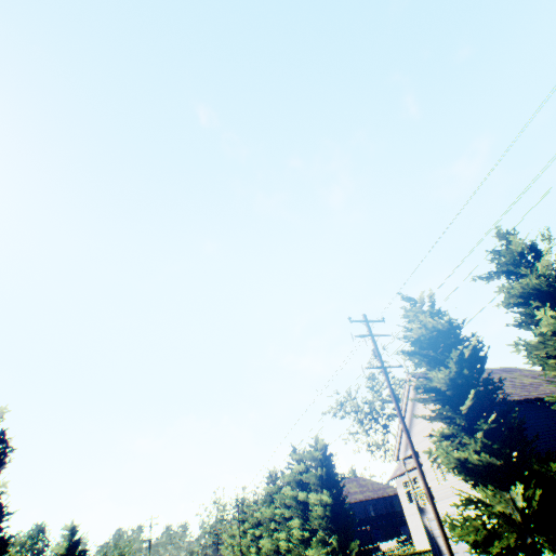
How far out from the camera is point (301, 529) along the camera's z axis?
28890 mm

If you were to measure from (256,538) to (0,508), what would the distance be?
38.6 m

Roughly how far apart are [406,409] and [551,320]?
1712cm

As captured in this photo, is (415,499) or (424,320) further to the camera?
(415,499)

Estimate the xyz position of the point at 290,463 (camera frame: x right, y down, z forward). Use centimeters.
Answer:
(133, 1822, 3283)

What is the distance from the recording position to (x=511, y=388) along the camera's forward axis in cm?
2027

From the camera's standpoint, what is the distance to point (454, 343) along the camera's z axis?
583 inches

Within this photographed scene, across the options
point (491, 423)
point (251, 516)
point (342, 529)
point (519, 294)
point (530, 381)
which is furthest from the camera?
point (251, 516)

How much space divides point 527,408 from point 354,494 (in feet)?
158

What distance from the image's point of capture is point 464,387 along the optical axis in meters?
13.5

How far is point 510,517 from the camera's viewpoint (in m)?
10.8

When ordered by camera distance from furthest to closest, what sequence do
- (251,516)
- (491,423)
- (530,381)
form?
(251,516) → (530,381) → (491,423)

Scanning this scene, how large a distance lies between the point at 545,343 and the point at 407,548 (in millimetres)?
37036

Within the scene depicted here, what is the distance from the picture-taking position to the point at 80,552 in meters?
34.6

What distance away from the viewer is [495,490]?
35.0ft

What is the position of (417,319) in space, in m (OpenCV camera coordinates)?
(6.96, 2.12, 16.69)

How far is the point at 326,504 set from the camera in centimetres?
2506

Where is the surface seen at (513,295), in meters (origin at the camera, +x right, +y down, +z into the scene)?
(7.77, 0.62, 10.89)

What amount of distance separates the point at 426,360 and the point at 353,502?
51.2 meters

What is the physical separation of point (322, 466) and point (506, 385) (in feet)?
49.3

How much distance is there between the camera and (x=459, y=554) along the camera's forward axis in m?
19.2

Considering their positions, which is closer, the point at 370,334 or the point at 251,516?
the point at 370,334

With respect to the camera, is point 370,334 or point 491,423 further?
point 370,334
